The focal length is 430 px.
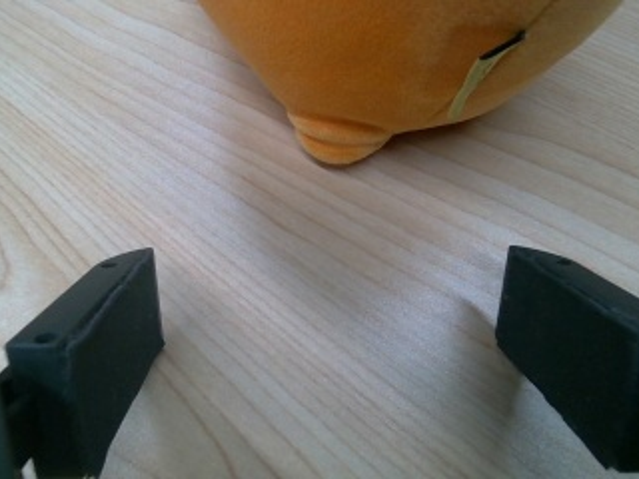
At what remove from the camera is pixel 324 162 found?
0.426 feet

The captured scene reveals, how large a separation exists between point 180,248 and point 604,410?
9.5 centimetres

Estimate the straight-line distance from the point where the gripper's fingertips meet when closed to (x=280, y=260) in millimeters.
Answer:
13

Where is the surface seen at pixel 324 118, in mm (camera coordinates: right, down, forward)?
(1, -31, 111)

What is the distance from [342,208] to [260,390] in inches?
2.10

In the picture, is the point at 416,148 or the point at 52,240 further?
the point at 416,148

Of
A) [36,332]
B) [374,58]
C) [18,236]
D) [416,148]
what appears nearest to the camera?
[36,332]

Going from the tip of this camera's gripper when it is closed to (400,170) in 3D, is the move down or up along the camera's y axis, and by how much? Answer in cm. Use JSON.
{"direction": "up", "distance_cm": 2.9}

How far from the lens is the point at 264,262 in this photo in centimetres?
11.3

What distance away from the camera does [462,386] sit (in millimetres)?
102

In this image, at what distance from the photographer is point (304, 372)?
3.97 inches

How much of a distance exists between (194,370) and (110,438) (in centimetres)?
3.2

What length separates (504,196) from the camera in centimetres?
12.8

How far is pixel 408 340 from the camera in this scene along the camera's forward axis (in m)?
0.106

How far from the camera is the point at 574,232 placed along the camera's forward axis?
0.123 m

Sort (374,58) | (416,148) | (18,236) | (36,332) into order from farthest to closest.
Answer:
1. (416,148)
2. (18,236)
3. (374,58)
4. (36,332)

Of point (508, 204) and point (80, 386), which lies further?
point (508, 204)

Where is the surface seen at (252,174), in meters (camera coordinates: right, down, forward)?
(-0.020, -0.019, 0.126)

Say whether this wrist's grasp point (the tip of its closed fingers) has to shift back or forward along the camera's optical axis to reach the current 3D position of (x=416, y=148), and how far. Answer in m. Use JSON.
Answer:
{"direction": "forward", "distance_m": 0.022}

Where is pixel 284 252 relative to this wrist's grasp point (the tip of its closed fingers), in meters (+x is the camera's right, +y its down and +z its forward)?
(-0.011, -0.005, 0.002)

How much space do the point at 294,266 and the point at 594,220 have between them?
8.5 cm

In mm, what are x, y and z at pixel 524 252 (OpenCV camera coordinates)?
(41, 3, 89)

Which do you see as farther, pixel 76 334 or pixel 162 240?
pixel 162 240

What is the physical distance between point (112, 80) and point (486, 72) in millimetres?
117

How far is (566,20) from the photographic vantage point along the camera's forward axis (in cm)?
8.3

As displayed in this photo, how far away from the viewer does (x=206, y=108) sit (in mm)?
138
